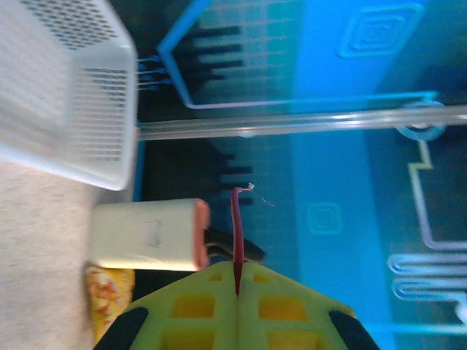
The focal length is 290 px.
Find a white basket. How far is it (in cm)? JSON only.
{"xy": [68, 96], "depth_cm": 45.8}
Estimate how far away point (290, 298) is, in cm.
6.9
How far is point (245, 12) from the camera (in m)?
0.453
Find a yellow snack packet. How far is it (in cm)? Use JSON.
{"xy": [111, 286], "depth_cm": 51.9}
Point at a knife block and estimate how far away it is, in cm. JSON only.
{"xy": [140, 235], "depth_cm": 50.7}
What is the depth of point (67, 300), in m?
0.454
